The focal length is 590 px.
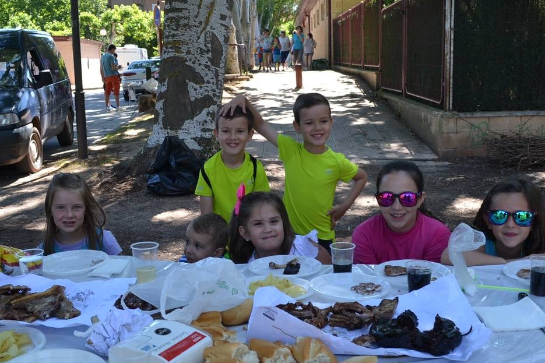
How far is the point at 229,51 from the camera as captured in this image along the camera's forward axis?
810 inches

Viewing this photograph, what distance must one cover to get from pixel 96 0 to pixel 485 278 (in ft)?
267

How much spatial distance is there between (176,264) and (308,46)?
970 inches

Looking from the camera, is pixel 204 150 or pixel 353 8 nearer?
pixel 204 150

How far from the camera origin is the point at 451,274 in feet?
7.44

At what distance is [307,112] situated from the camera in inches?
156

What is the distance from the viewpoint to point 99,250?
11.3ft

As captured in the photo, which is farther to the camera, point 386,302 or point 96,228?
point 96,228

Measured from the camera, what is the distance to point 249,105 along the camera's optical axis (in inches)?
164

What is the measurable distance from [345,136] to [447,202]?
4.21 meters

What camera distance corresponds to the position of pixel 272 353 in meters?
1.81

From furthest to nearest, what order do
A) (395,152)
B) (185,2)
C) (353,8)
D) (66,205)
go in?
(353,8) → (395,152) → (185,2) → (66,205)

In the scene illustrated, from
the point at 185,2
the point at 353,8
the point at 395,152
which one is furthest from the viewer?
the point at 353,8

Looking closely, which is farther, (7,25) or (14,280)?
(7,25)

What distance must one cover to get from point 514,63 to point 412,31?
2626 millimetres

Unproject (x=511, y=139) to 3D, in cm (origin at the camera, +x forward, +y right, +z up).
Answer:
(910, 370, 65)

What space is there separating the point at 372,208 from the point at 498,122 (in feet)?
11.9

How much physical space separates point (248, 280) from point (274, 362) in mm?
906

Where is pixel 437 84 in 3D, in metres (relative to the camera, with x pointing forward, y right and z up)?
(10.10, 2.83, 1.66)

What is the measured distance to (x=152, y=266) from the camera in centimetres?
269

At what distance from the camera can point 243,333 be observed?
2104 mm

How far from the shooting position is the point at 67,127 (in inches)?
497

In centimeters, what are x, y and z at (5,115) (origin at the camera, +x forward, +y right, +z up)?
(904, -405, 100)
